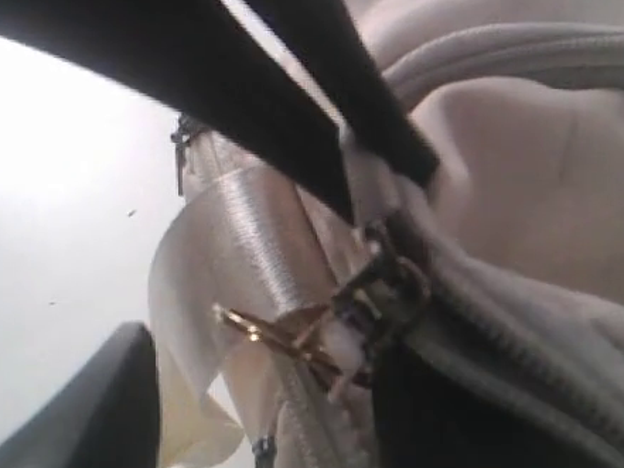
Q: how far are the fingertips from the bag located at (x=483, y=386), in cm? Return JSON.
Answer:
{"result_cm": 4.4}
